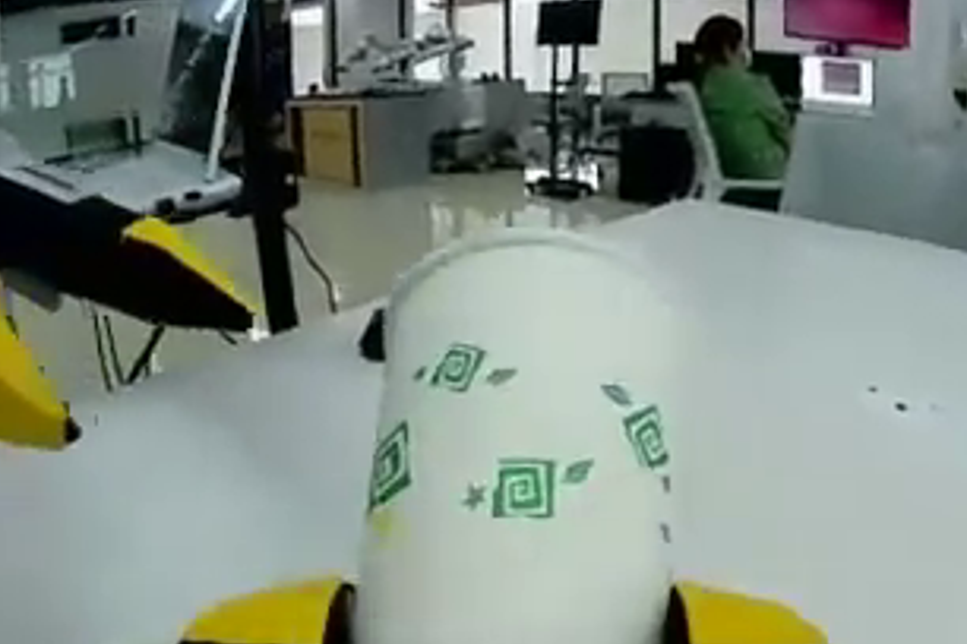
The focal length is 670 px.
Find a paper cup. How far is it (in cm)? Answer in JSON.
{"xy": [510, 607], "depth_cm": 8.6}
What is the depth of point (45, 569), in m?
0.29
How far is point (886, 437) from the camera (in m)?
0.42
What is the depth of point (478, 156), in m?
5.31
